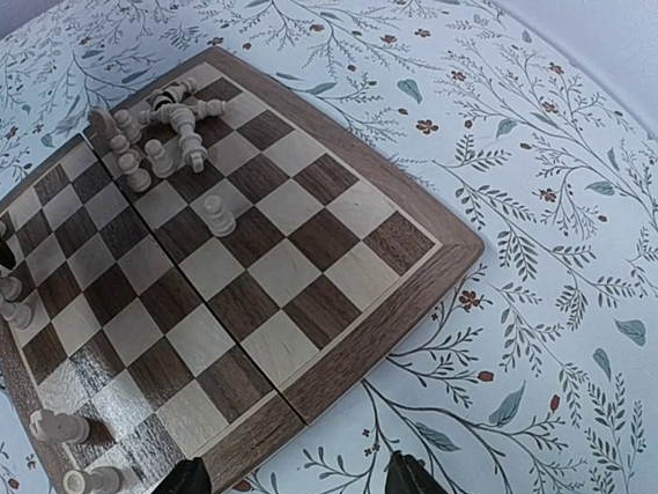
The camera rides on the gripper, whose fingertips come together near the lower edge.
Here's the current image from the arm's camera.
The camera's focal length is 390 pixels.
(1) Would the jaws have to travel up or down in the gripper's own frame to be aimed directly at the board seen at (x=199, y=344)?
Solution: It's down.
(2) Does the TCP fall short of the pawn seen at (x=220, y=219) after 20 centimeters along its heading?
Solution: no
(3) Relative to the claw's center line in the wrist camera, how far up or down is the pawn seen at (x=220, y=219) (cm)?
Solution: Shift 2.0 centimeters up to line up.
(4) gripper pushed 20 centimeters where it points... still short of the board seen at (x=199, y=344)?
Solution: no
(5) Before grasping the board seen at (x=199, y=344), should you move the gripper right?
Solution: no
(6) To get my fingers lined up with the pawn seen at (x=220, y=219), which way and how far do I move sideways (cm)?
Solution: I'd say 4.1 centimeters left.
